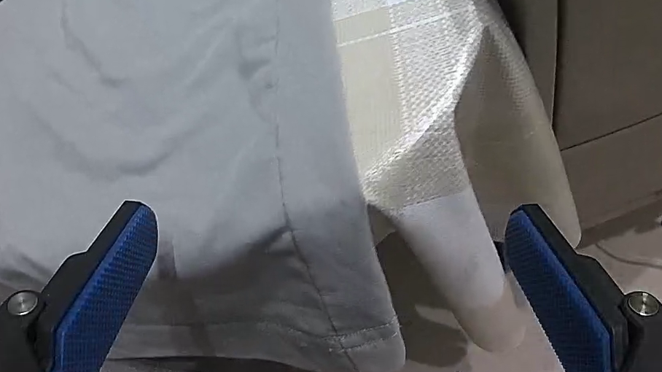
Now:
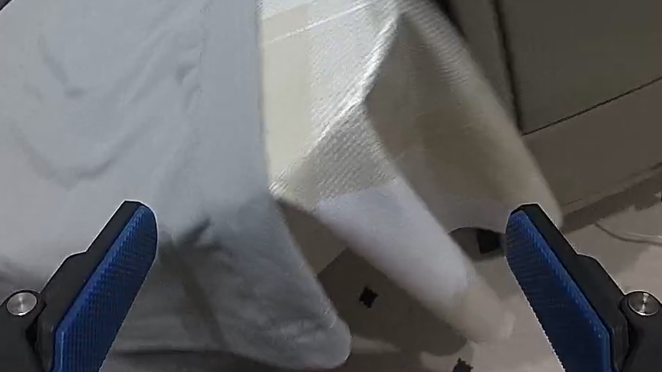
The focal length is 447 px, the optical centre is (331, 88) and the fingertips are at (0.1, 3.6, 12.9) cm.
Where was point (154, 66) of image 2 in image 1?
[211, 60]
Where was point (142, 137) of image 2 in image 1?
[201, 133]
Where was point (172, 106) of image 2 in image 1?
[238, 102]
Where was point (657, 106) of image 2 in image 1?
out of view
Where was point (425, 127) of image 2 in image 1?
[477, 137]
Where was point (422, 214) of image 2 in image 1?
[481, 222]
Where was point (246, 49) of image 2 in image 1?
[327, 49]
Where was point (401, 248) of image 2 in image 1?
[462, 255]
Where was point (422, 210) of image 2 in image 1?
[481, 218]
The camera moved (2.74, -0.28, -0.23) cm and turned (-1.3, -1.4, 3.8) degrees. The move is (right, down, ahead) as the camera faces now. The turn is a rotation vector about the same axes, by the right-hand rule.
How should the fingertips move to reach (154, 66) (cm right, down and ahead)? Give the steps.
In image 1: (211, 60)
Lens distortion: too large to triangulate
Estimated depth ~ 16.0 cm
Right of the camera ~ -6.7 cm
Down from the camera ~ -0.8 cm
Offset = (right, down, depth) - fingertips = (-6.7, -0.8, 16.0) - (0.1, 3.6, 12.9) = (-6.8, -4.4, 3.1) cm
Would the fingertips close on that exact spot? no
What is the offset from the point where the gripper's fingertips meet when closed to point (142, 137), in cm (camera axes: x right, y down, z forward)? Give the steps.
In image 1: (201, 133)
Lens distortion: too large to triangulate
Estimated depth ~ 14.2 cm
Right of the camera ~ -6.4 cm
Down from the camera ~ 1.7 cm
Offset = (right, down, depth) - fingertips = (-6.4, 1.7, 14.2) - (0.1, 3.6, 12.9) = (-6.5, -1.9, 1.3) cm
Would the fingertips close on that exact spot? no
